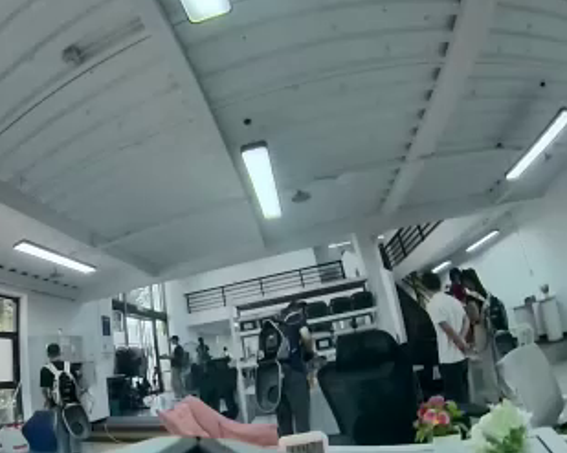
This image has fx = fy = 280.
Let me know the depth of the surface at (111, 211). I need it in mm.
2694
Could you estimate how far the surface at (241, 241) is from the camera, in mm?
4072
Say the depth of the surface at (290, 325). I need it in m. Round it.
2.43
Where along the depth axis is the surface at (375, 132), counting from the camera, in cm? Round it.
288
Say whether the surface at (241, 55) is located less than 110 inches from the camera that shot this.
yes
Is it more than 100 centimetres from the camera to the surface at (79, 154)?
yes
